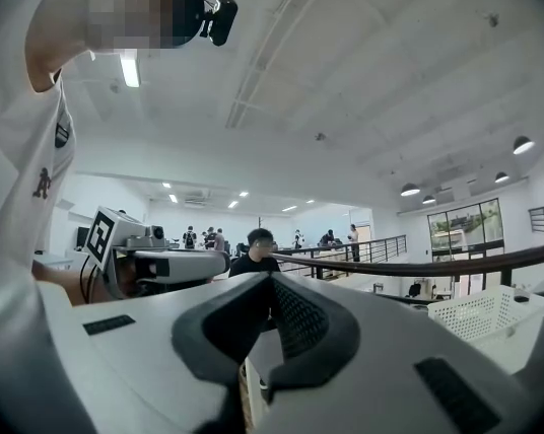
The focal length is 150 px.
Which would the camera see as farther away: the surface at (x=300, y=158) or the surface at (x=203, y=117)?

The surface at (x=300, y=158)

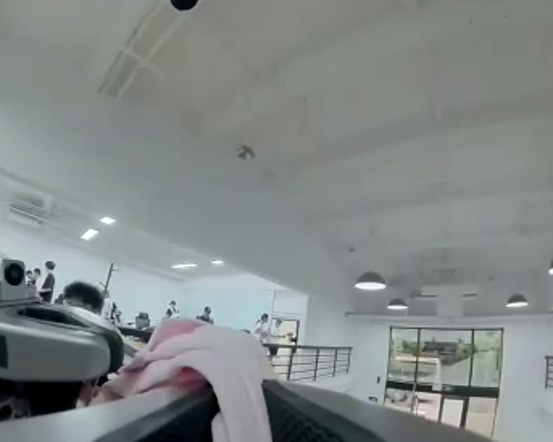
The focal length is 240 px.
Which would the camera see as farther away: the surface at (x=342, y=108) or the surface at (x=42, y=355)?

The surface at (x=342, y=108)

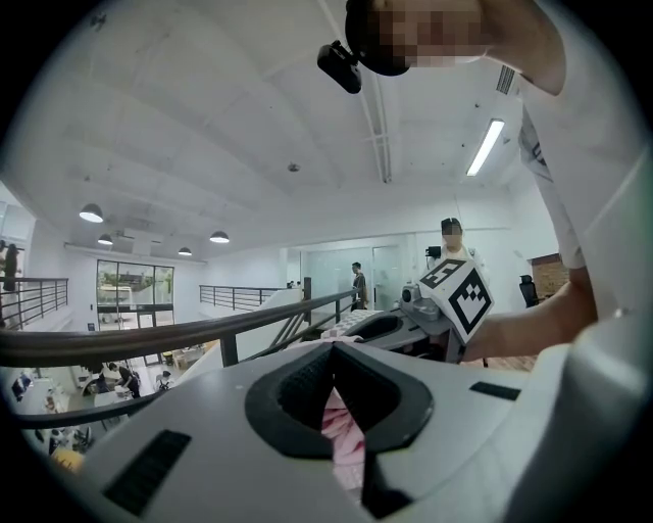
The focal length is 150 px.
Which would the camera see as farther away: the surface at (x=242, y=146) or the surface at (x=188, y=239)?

The surface at (x=188, y=239)

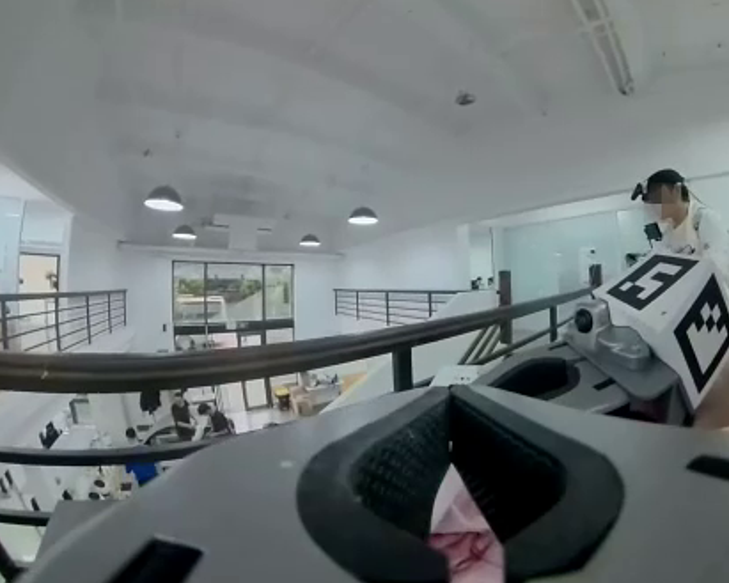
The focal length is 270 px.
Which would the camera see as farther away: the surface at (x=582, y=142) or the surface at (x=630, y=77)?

The surface at (x=582, y=142)

